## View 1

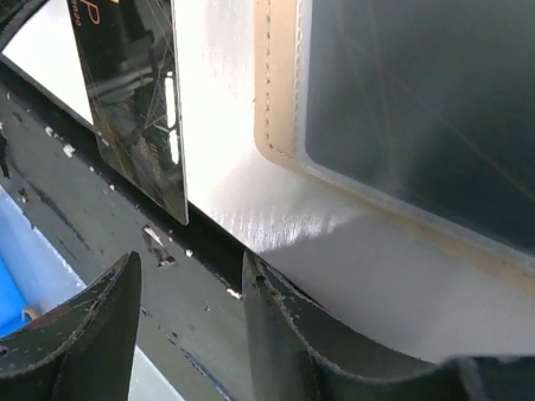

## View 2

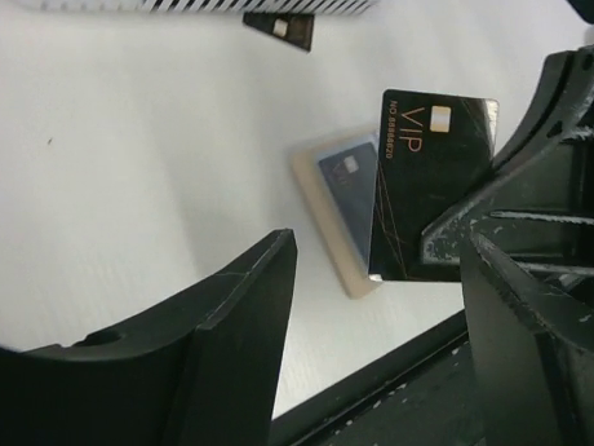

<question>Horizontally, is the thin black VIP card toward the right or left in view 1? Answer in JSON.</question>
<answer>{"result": "left"}</answer>
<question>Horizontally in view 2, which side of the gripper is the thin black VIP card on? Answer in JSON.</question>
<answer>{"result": "right"}</answer>
